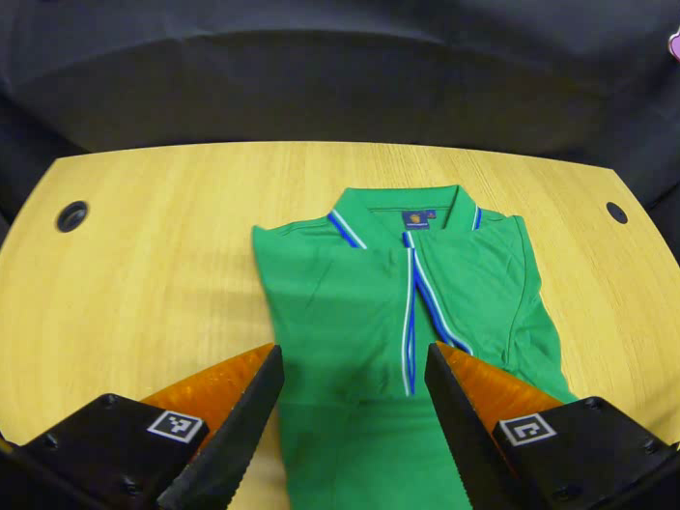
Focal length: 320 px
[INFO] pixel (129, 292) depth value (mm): 245
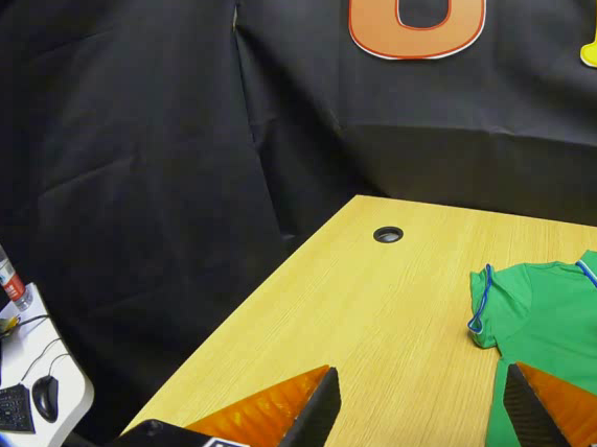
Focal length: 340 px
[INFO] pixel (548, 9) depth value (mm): 337
